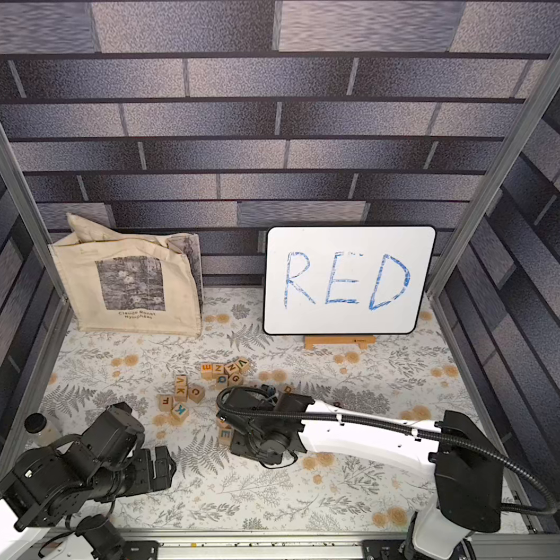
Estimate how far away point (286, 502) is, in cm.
83.0
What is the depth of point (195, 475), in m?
0.87
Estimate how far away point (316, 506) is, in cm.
82.4
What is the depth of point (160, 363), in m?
1.06
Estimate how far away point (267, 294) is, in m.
1.00
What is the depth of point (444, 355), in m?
1.07
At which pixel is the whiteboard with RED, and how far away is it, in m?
(354, 279), 0.984 m
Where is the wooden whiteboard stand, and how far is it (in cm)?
(309, 341), 106.8 cm
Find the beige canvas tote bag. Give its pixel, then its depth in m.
(111, 279), 1.008 m
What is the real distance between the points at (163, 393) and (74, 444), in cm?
49.1
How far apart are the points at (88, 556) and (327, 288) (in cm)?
77.0
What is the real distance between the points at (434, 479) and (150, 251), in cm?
75.1
